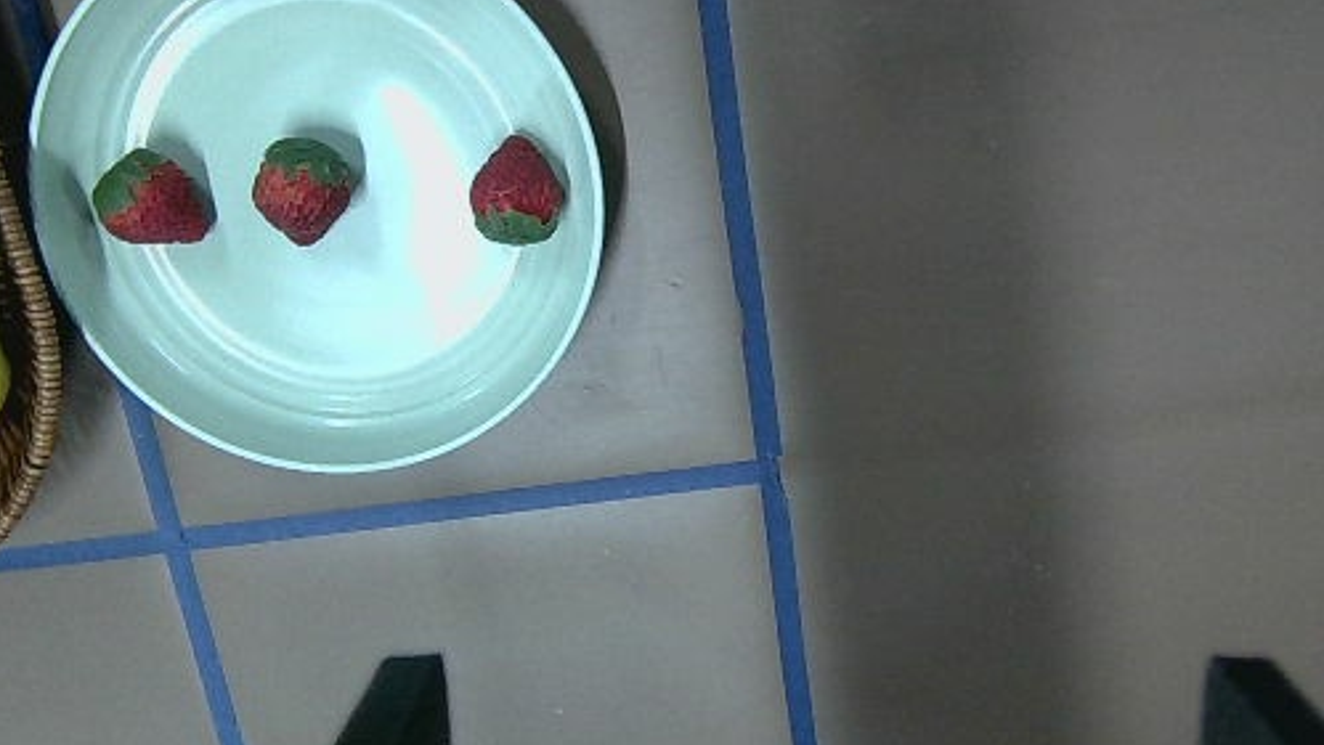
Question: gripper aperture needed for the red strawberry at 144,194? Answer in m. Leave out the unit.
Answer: 0.031

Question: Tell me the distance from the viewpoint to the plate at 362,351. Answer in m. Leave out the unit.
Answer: 0.454

